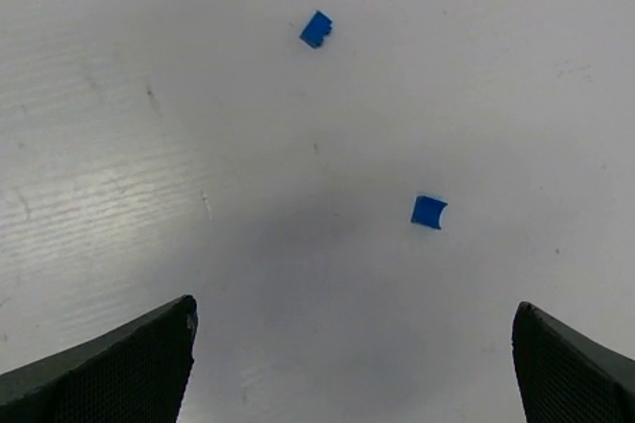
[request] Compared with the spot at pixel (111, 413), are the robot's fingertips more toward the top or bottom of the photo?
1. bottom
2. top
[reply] 2
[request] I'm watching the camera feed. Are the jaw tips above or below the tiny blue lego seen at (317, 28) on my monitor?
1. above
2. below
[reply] 2
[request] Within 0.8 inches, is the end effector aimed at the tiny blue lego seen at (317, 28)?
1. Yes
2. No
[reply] 2
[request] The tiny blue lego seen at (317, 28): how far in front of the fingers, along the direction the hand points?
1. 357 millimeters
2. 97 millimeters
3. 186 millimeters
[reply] 3
